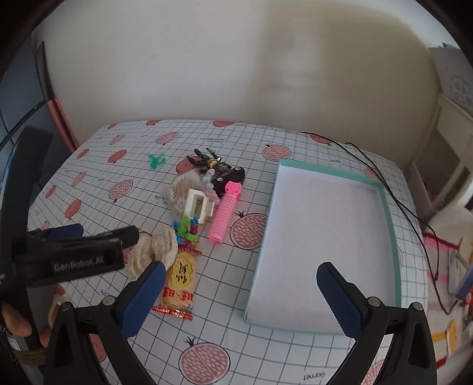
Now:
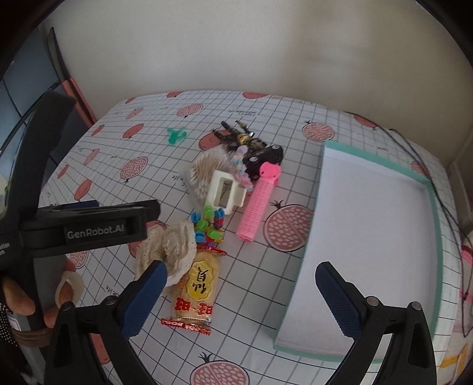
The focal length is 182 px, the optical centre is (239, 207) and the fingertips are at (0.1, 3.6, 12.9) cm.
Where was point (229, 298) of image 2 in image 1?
[206, 288]
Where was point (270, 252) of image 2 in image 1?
[236, 250]
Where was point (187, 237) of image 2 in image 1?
[170, 238]
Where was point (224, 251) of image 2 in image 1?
[199, 251]
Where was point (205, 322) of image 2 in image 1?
[187, 308]
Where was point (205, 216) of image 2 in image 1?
[183, 224]
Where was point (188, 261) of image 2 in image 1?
[172, 256]
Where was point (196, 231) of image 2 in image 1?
[177, 234]
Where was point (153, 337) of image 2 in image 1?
[145, 329]
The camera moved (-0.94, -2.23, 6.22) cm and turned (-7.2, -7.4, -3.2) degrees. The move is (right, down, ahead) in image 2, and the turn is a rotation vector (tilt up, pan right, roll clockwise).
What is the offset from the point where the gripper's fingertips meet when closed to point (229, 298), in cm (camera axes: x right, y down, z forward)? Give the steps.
Same point in image 1: (206, 288)
Lens distortion: small
Corrected for the turn = (206, 288) rotated by (7.2, 7.4, 3.2) degrees = (227, 260)
Disparity in y = 260 - 298 = -38 px
Pixels from centre = 260 - 207 = 53 px
Depth = (focal length · move down - pixels from centre · move ahead) / disparity = (182 · (-2.23) - 53 · 6.22) / (-38) = (-405.86 - 329.66) / (-38) = -735.52 / (-38) = 19.4 cm
Right of the camera ≈ -1.1 cm
Down from the camera ≈ 10.5 cm
Offset = (right, down, depth) - fingertips = (-1.1, 10.5, 19.4) - (0.1, 3.6, 12.9) = (-1.2, 6.9, 6.5) cm
Is that point where the fingertips would close? no
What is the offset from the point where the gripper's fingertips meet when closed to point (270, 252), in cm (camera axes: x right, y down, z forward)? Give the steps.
Same point in image 1: (236, 250)
Lens distortion: small
Corrected for the turn = (236, 250) rotated by (7.2, 7.4, 3.2) degrees = (258, 227)
Disparity in y = 227 - 252 = -25 px
Pixels from centre = 227 - 207 = 20 px
Depth = (focal length · move down - pixels from centre · move ahead) / disparity = (182 · (-2.23) - 20 · 6.22) / (-25) = (-405.86 - 124.4) / (-25) = -530.26 / (-25) = 21.2 cm
Right of the camera = (x - centre x) · depth / focal length = (270 - 239) · 21.2 / 182 = 3.6 cm
Down from the camera = (y - centre y) · depth / focal length = (252 - 207) · 21.2 / 182 = 5.2 cm
Offset = (right, down, depth) - fingertips = (3.6, 5.2, 21.2) - (0.1, 3.6, 12.9) = (3.5, 1.6, 8.3) cm
Is that point where the fingertips would close? no
